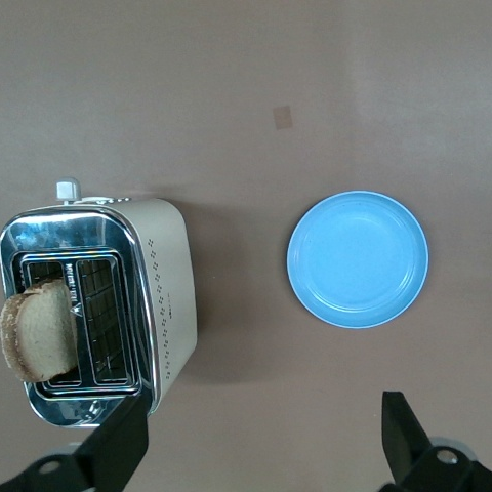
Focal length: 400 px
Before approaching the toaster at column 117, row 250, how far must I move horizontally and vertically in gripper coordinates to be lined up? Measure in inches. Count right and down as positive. [-6.6, -1.6]
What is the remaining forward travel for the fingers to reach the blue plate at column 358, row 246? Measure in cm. 41.3
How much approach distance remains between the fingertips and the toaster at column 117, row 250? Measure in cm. 24.2
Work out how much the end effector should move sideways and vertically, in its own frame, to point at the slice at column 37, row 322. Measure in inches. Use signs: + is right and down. [-9.7, 1.2]
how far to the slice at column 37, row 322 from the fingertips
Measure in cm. 33.7
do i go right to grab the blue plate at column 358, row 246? Yes
